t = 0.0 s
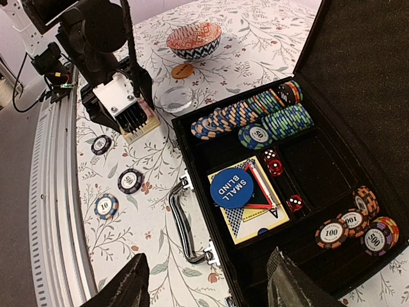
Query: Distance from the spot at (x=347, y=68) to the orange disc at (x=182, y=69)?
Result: Approximately 31.2 centimeters.
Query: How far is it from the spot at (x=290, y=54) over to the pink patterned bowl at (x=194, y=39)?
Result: That's roughly 21.6 centimeters.
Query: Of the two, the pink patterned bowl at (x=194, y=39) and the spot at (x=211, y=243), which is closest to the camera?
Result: That would be the spot at (x=211, y=243).
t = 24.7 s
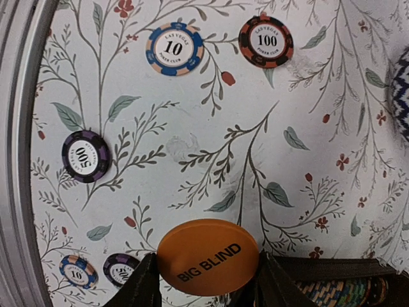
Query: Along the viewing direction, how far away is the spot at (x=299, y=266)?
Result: Approximately 16.2 centimeters.
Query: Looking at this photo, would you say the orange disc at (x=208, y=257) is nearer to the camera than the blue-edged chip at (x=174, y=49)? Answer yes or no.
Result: yes
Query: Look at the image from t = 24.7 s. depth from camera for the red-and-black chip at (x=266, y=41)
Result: I'd say 13.6 centimeters.
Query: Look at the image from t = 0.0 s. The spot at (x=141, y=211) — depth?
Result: Looks like 28.4 centimeters.
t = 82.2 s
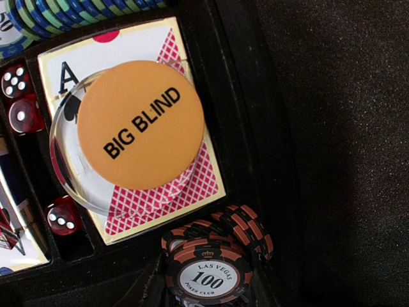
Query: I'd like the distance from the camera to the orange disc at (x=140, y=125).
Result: It's 7.6 centimeters away.
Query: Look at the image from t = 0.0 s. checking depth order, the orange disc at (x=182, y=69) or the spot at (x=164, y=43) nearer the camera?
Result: The orange disc at (x=182, y=69) is closer to the camera.
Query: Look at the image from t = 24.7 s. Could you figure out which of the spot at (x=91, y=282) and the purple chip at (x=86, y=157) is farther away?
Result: The spot at (x=91, y=282) sits farther back.
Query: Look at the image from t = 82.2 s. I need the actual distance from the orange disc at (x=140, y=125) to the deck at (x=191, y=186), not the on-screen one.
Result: Estimated: 3.9 centimeters.
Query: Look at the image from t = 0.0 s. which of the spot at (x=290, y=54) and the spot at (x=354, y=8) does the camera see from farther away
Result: the spot at (x=290, y=54)
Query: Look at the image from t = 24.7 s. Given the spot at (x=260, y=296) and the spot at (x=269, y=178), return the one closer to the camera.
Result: Looks like the spot at (x=260, y=296).
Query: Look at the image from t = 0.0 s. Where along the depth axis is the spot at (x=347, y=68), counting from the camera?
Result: Its depth is about 22.7 centimeters.
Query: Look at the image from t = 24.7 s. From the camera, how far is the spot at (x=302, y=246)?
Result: 17.6 centimeters, roughly.
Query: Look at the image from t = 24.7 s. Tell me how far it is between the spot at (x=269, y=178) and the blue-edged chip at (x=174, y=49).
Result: My estimate is 11.8 centimeters.
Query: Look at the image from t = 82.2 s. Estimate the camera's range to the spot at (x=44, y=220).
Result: It's roughly 8.2 centimeters from the lens.
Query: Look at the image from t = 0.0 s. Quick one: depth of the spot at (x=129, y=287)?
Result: 6.9 centimeters.
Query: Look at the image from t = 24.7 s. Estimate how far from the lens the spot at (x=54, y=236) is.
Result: 16.2 centimeters.
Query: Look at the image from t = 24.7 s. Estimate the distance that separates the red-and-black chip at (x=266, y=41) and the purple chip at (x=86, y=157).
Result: Approximately 15.4 centimeters.
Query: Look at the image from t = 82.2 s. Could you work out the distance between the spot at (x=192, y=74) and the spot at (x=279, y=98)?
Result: They're about 4.1 centimeters apart.
